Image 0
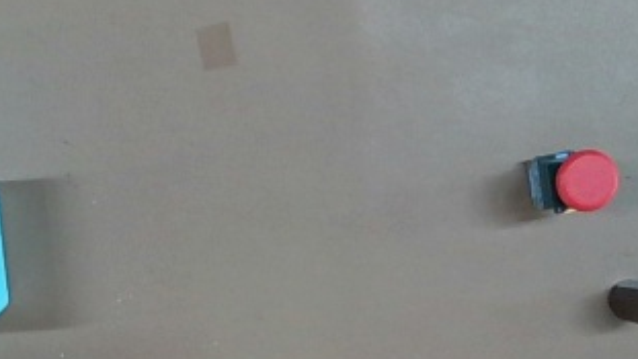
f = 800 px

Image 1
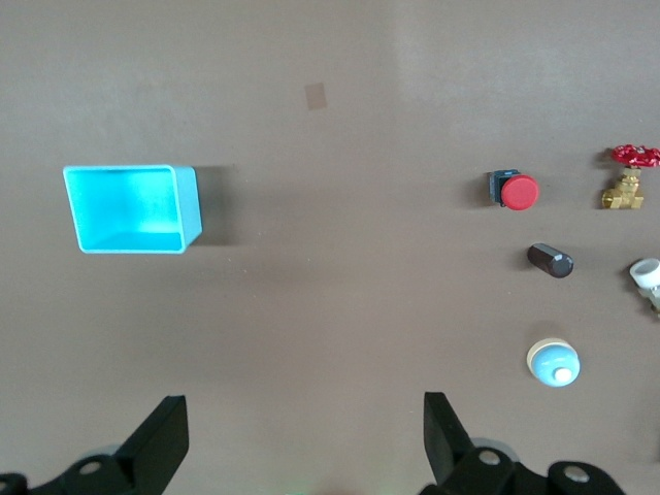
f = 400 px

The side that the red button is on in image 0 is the right.
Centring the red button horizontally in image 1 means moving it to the left.
